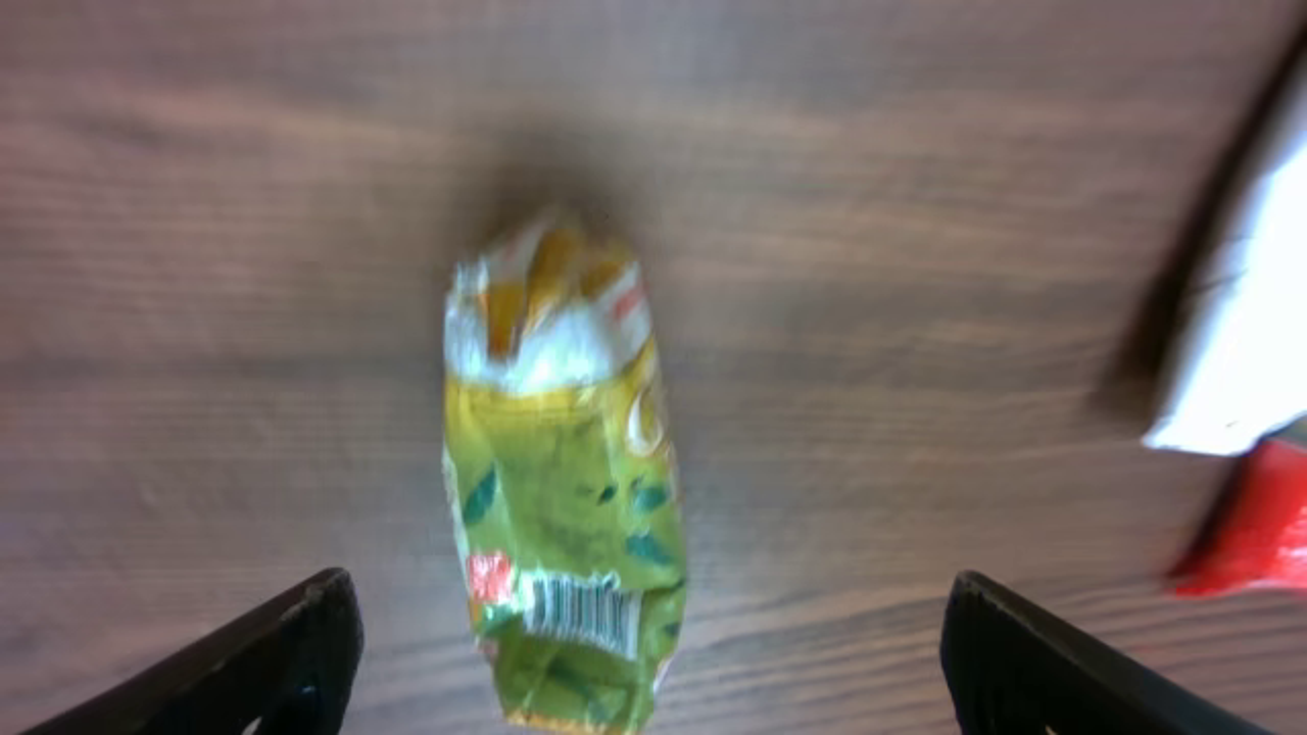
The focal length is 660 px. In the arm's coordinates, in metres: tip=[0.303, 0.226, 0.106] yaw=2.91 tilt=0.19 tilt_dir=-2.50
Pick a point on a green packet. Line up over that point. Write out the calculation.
Green packet: pixel (560, 458)
Going straight down, the gripper lands at: (616, 440)
Error right in the picture ≈ -0.013 m
Error up in the picture ≈ -0.004 m
Picture right, in the arm's axes = (cos(yaw), sin(yaw)) = (cos(2.91), sin(2.91)) = (-0.973, 0.230)
Picture up, in the arm's axes = (-sin(yaw), cos(yaw)) = (-0.230, -0.973)
Move = error right × picture right + error up × picture up = -0.013 × (-0.973, 0.230) + (-0.004) × (-0.230, -0.973) = (0.014, 0.001) m
Goal = tip + move = (0.303, 0.226) + (0.014, 0.001) = (0.317, 0.227) m
Distance to move = √(0.014² + 0.001²) = 0.014 m
Already lined up (within 0.02 m)? 0.014 < 0.02, so yes
